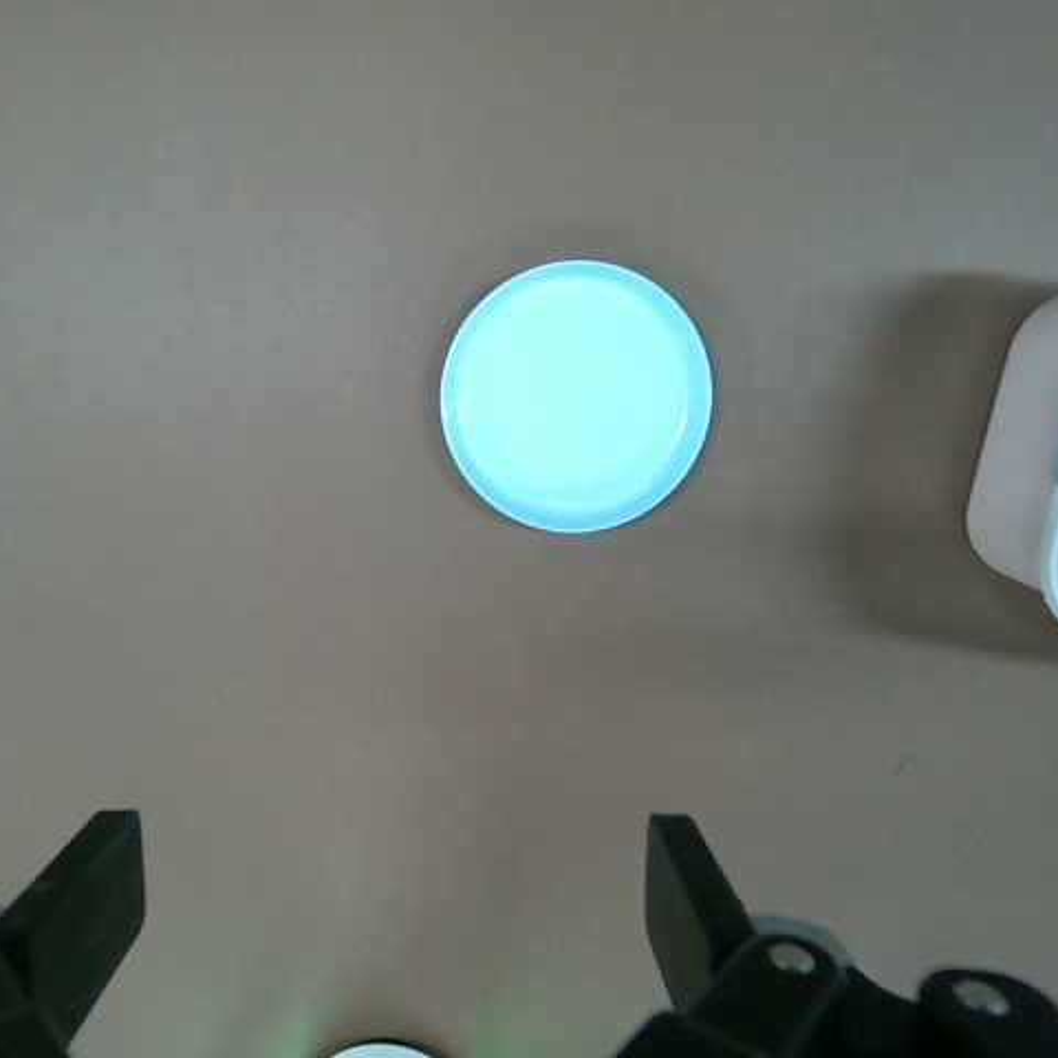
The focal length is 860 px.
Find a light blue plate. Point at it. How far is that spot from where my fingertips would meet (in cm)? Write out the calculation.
Where the fingertips would meet: pixel (394, 861), depth ≈ 16.4 cm
Light blue plate: pixel (576, 380), depth ≈ 59.9 cm
Ahead = object depth − fingertip depth = 59.9 − 16.4 = 43.5 cm
Right of the fingertips ≈ 10.0 cm
Down from the fingertips ≈ -17.3 cm
Distance = √(ahead² + right² + down²) = √(43.5² + 10.0² + (-17.3)²) = 47.9 cm
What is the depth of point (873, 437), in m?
0.60
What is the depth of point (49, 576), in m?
0.65
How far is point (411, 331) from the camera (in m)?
0.61
